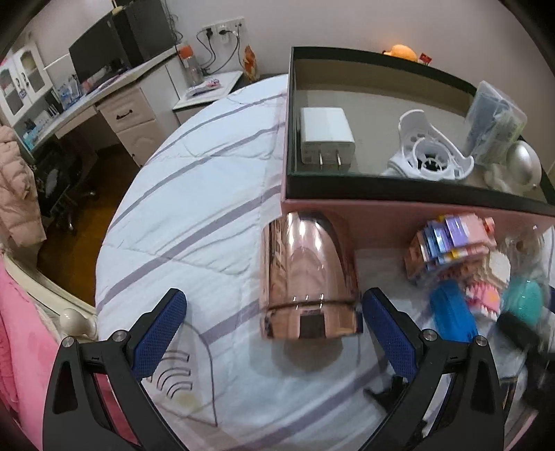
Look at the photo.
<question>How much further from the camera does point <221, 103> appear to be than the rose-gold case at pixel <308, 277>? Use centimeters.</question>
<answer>15.6</answer>
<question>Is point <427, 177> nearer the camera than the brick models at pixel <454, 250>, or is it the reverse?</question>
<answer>brick models at pixel <454, 250></answer>
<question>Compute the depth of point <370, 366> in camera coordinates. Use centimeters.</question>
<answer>8.6</answer>
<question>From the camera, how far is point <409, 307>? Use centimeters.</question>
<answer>9.8</answer>
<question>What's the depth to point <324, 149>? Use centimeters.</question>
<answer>13.8</answer>
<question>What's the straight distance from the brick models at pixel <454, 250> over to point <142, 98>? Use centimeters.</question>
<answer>103.4</answer>
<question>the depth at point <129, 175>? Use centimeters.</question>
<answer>132.5</answer>
